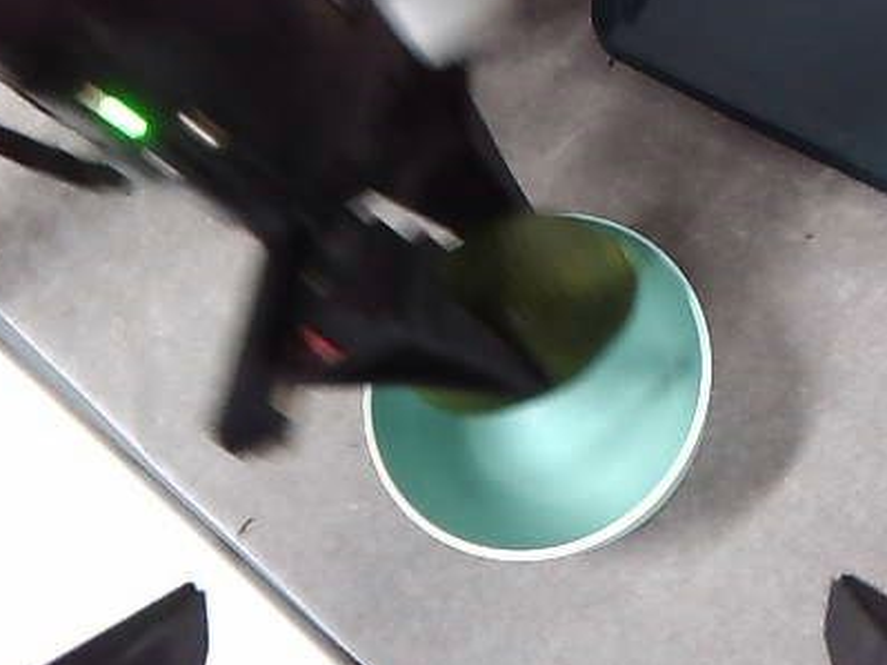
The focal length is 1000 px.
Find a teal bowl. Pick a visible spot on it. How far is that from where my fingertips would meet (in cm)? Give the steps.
Where the fingertips would meet: at (526, 611), depth ≈ 12.3 cm
Teal bowl: at (552, 474), depth ≈ 37.1 cm
Forward = object depth - fingertip depth = 37.1 - 12.3 = 24.8 cm
Right of the fingertips ≈ 1.2 cm
Down from the fingertips ≈ 0.9 cm
Total distance = √(forward² + right² + down²) = √(24.8² + 1.2² + 0.9²) = 24.8 cm
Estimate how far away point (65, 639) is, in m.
0.426
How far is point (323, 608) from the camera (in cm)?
39.2
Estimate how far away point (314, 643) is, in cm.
38.8
